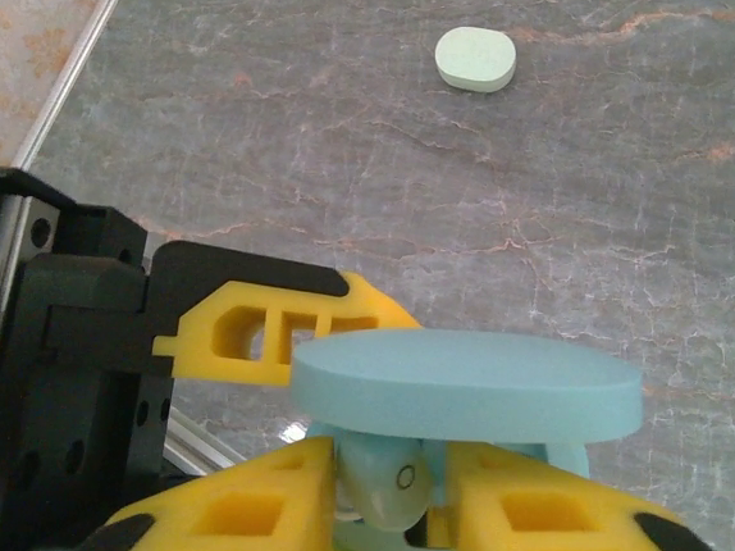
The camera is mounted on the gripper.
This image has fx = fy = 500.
Input: how far away is the pale teal earbud at (384,491) from the camera in this shot
No need to be exact.
Output: ~86 mm.
Input: How far from the camera would you say the lid at (468,383) is? No need to be exact.
Output: ~69 mm.
Input: Is the camera closer to the spot at pixel (88,53) than to the spot at pixel (473,367)?
Output: No.
Input: Does the spot at pixel (110,158) lie farther from the camera than the spot at pixel (474,178)?
Output: Yes.
Input: How far off is the spot at pixel (443,178) from whoever took this picture? No need to be exact.
Output: ~379 mm.
Input: Between the spot at pixel (351,195) and the spot at pixel (510,369), which is nearer the lens?
Output: The spot at pixel (510,369).
Input: Find the distance between the lid at (468,383) and the pale teal earbud at (384,491). No need to be exact.
Output: ~29 mm.
